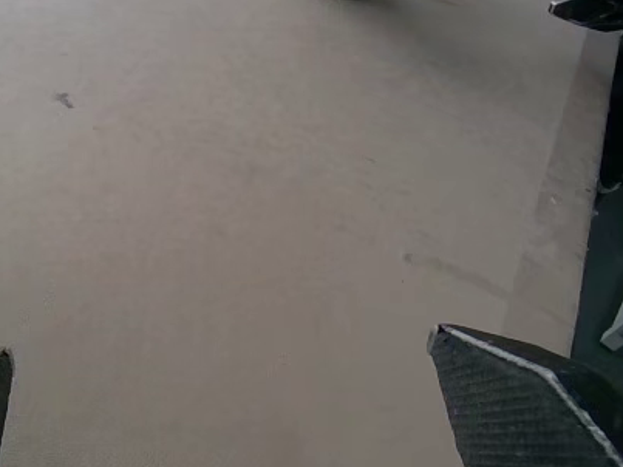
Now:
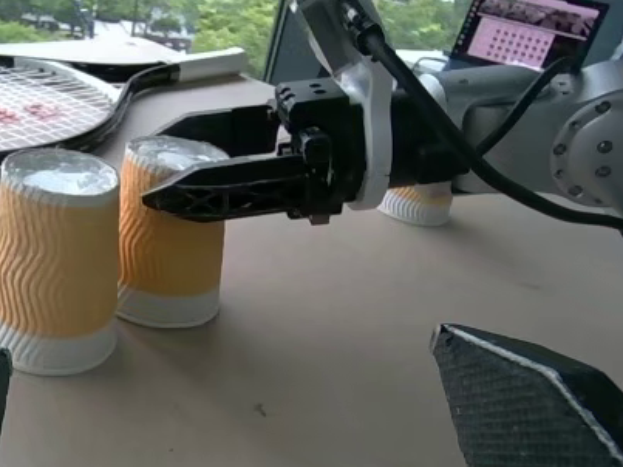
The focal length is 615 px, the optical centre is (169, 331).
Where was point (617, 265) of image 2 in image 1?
out of view
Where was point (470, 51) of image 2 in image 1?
out of view
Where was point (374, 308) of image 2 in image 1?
out of view
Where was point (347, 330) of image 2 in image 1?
[204, 19]
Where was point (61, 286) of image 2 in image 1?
out of view
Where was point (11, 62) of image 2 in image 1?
out of view
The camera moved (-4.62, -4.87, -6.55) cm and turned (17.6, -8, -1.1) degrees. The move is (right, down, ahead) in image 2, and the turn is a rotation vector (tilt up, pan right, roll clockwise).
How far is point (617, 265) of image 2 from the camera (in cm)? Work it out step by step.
In image 1: out of view, so can't triangulate
Estimated depth ≈ 50.0 cm
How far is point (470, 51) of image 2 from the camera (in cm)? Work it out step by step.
In image 1: out of view, so can't triangulate
Estimated depth ≈ 144.8 cm
